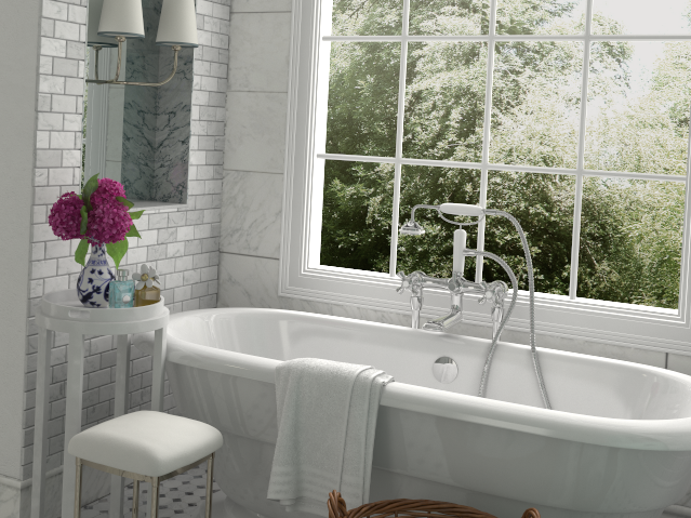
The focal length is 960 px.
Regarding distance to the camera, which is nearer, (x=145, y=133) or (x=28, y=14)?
(x=28, y=14)

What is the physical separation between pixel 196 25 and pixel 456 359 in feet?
5.67

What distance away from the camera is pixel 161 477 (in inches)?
110

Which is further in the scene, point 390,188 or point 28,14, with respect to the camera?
point 390,188

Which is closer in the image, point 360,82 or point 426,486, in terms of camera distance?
point 426,486

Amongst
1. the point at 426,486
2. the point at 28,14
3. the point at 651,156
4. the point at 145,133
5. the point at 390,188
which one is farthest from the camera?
the point at 390,188

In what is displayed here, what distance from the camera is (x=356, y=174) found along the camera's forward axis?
32.0 feet

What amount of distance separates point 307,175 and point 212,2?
0.89 m

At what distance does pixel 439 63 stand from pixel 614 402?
248 inches

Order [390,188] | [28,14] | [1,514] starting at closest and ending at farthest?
[28,14] < [1,514] < [390,188]

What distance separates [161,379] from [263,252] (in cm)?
121

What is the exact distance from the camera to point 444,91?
925 centimetres

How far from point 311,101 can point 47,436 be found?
1.78 meters

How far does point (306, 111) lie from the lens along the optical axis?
4.20 metres

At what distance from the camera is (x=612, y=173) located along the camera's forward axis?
12.1ft

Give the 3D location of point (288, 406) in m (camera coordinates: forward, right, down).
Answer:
(3.00, -0.18, 0.45)

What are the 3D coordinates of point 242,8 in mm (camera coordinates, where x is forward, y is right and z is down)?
(4301, -471, -1151)

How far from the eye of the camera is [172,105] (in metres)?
4.19

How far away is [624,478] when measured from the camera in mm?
2796

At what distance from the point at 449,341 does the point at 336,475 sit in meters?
0.91

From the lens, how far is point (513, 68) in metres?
8.94

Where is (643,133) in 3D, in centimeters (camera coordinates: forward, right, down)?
(849, 262, -111)

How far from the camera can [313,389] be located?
9.83ft
